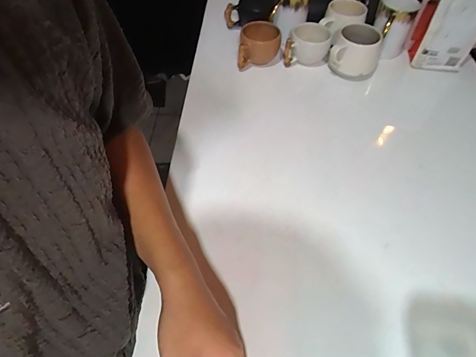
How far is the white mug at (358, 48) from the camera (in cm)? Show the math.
Endpoints: (355, 23), (355, 80)
Real size: about 11.1 cm
Size in pixels = 80 - 23 = 57 px
Focal length: about 320 px
Distance = focal length * real size / size in pixels = 320 * 11.1 / 57 = 62.3 cm
